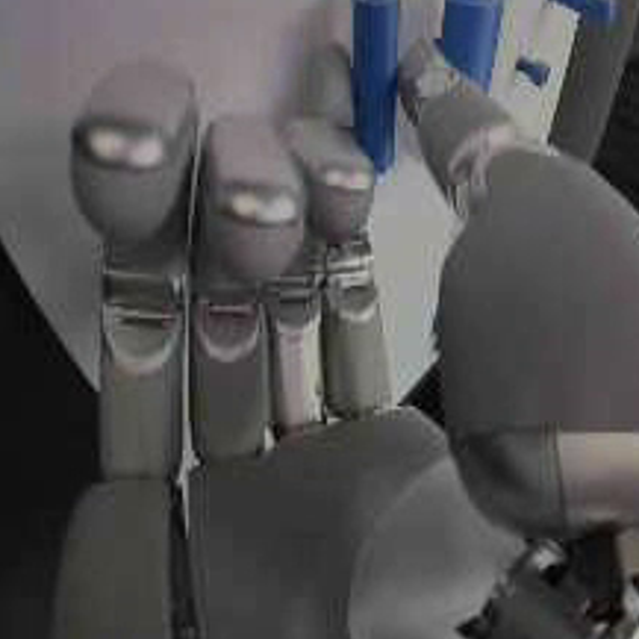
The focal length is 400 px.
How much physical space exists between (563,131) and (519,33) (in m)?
0.250

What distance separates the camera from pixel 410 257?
23.2cm

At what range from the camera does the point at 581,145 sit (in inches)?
17.97

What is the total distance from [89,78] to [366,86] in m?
0.083

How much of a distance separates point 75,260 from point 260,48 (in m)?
0.075

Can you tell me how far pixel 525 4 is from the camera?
16.8cm

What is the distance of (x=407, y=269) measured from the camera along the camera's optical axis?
0.237 metres

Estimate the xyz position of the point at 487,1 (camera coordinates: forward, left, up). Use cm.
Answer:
(10.9, -5.8, 8.8)

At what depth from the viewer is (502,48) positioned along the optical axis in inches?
6.82

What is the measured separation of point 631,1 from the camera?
1.110 feet

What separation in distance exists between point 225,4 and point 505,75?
17.4cm

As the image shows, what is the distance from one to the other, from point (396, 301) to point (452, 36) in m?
0.149

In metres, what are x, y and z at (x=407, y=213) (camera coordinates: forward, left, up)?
(0.203, -0.047, 0.045)

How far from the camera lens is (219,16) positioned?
92 mm

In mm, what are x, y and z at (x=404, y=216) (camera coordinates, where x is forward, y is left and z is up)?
(202, -45, 43)

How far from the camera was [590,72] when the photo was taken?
13.28 inches

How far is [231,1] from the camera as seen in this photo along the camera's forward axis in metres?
0.091
